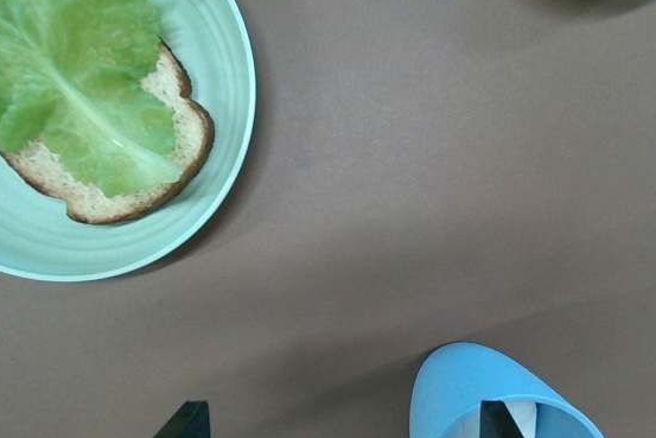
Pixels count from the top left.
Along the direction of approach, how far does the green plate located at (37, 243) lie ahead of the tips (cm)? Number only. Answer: 8.8
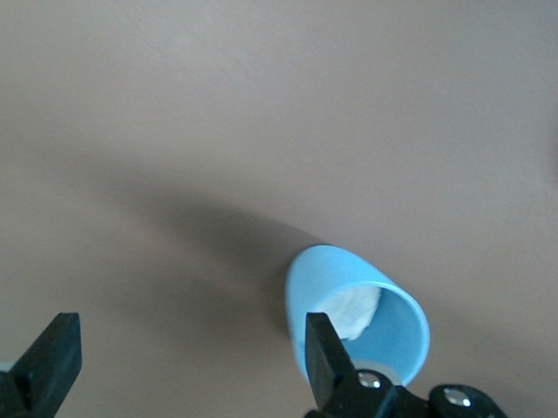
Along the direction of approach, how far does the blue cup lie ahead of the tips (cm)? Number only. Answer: 12.0
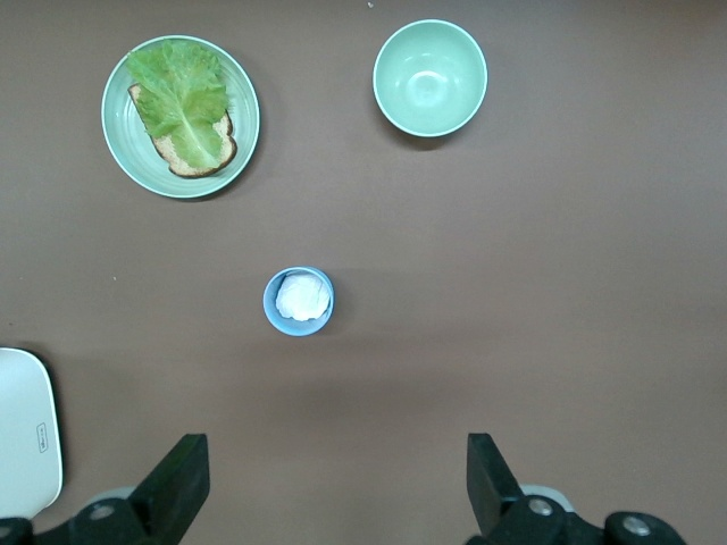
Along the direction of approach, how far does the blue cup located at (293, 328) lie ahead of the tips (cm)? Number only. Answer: 38.4
